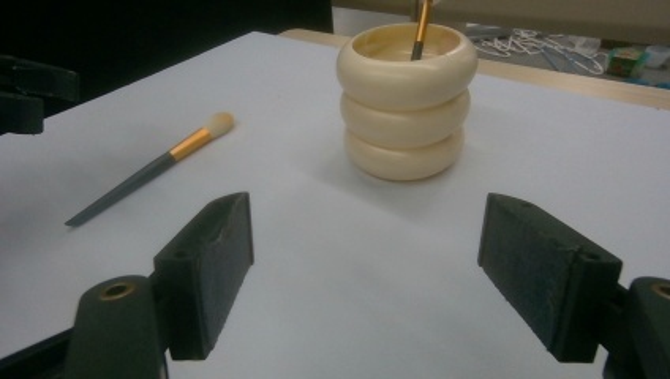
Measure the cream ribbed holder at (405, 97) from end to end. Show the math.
Physical size: about 12.9 cm
Edge pixels: (406, 24), (406, 179)
Size in pixels = 179 - 24 = 155 px
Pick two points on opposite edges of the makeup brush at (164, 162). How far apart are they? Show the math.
Physical size: about 17.4 cm
Edge pixels: (78, 225), (231, 115)
Size in pixels = sqrt((231 - 78)^2 + (225 - 115)^2) = 188 px
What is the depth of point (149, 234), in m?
0.270
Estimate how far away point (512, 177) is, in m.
0.277
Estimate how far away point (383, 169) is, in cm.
27.6
